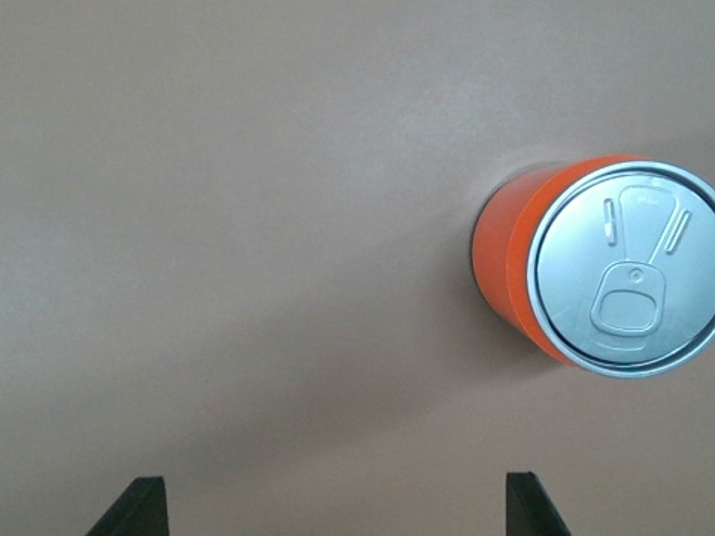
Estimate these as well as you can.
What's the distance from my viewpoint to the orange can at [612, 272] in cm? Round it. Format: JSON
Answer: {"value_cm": 43}
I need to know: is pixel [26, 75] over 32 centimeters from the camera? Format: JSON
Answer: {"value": true}
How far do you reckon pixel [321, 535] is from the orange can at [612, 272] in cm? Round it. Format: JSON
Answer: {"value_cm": 46}
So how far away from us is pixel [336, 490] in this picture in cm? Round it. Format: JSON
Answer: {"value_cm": 67}
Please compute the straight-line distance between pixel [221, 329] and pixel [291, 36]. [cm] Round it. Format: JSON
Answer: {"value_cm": 32}
